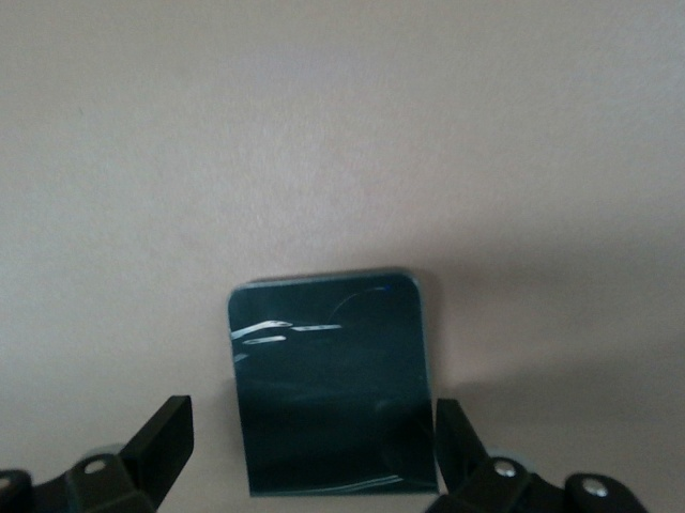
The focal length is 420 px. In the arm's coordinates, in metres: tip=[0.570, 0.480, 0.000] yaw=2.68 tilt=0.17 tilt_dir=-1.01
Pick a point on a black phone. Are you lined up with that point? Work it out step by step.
Black phone: pixel (331, 384)
Going straight down, the gripper lands at: (317, 408)
Error right in the image ≈ 0.006 m
Error up in the image ≈ 0.011 m
Image right, in the arm's axes = (cos(yaw), sin(yaw)) = (cos(2.68), sin(2.68)) = (-0.895, 0.445)
Image up, in the arm's axes = (-sin(yaw), cos(yaw)) = (-0.445, -0.895)
Move = error right × image right + error up × image up = 0.006 × (-0.895, 0.445) + 0.011 × (-0.445, -0.895) = (-0.010, -0.007) m
New position = tip + move = (0.570, 0.480) + (-0.010, -0.007) = (0.560, 0.473) m
Distance to move = √((-0.010)² + (-0.007)²) = 0.012 m
Lined up (within 0.02 m)? 0.012 < 0.02, so yes
